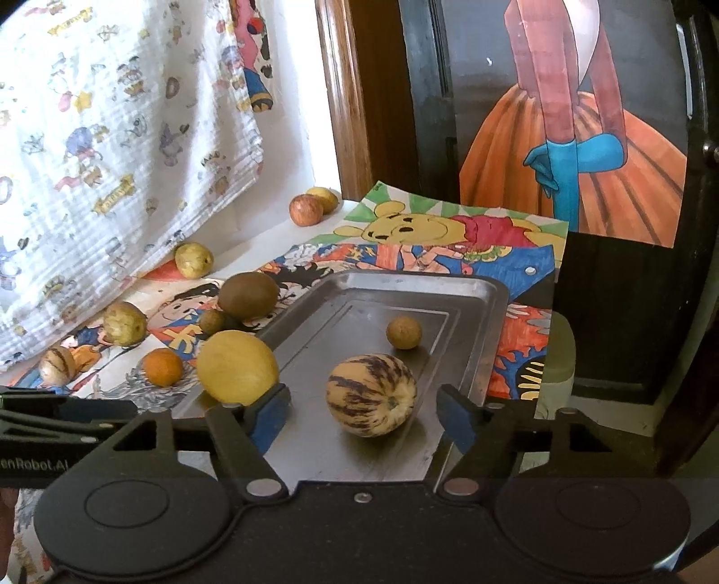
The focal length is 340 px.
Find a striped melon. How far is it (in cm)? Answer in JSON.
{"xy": [371, 395], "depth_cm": 17.5}
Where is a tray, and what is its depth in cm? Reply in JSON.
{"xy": [360, 305], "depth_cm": 33.9}
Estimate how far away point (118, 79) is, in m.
0.274
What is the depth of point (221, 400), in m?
0.221
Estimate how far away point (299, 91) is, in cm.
58.4
